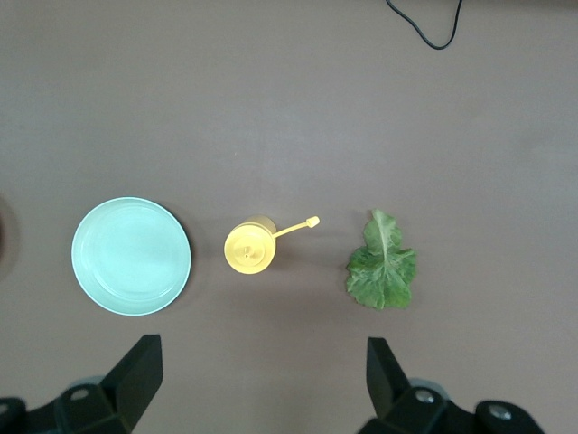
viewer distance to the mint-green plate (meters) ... 0.592
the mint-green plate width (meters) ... 0.198
